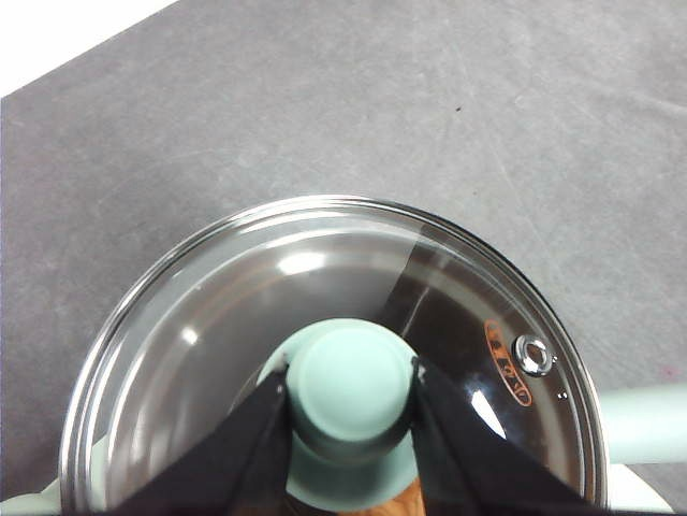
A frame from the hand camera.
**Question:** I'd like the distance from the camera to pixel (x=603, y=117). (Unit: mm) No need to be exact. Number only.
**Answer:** 434

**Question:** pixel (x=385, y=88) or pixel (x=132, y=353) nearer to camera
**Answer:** pixel (x=132, y=353)

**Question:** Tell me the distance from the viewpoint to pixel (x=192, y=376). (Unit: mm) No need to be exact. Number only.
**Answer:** 160

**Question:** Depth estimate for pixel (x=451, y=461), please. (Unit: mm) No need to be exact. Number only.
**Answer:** 83

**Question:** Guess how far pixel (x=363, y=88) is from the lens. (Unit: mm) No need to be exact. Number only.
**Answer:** 437

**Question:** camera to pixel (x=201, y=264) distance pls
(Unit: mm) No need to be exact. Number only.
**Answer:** 168

